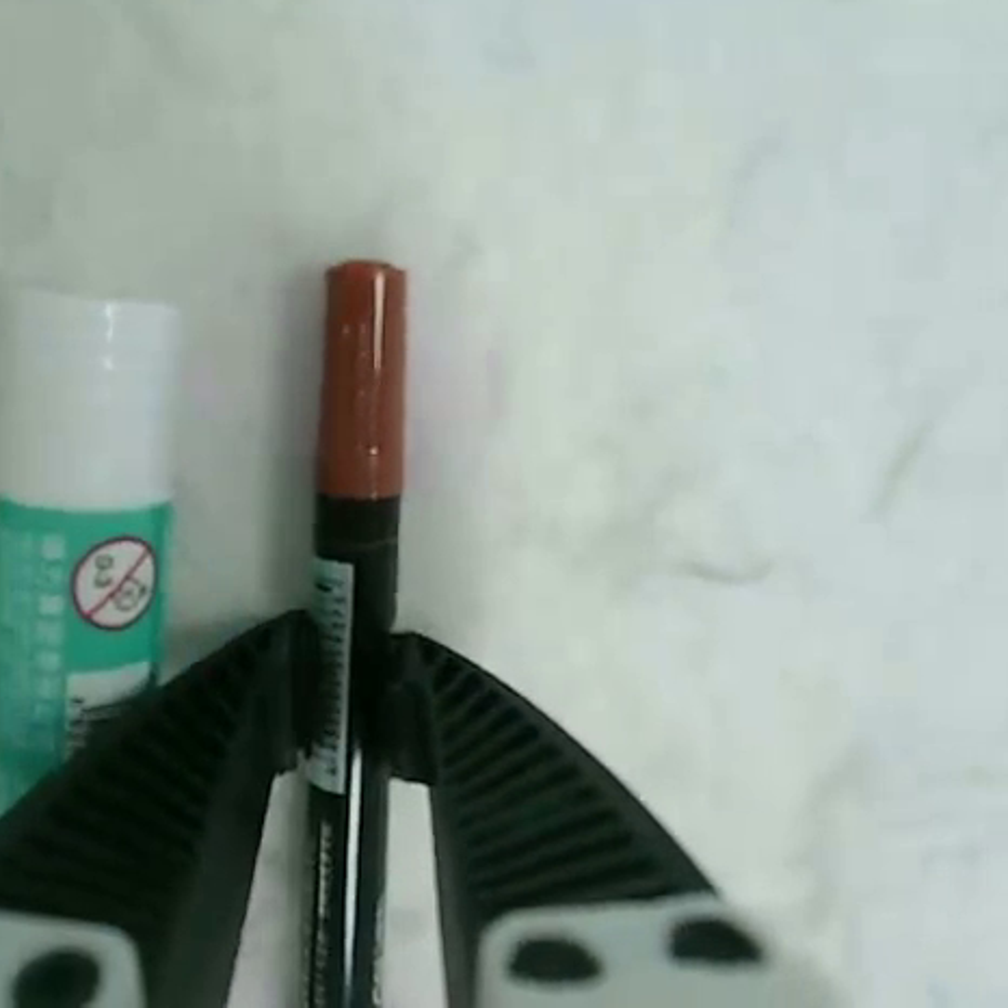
What depth does the camera see the marker at pixel (x=366, y=325) at?
=> 11.6 cm
Please tell me how long the red-brown cap at pixel (x=360, y=446) is.
=> 2.8 cm
How far off is the red-brown cap at pixel (x=360, y=446) from whoever took this picture?
=> 11.9 cm
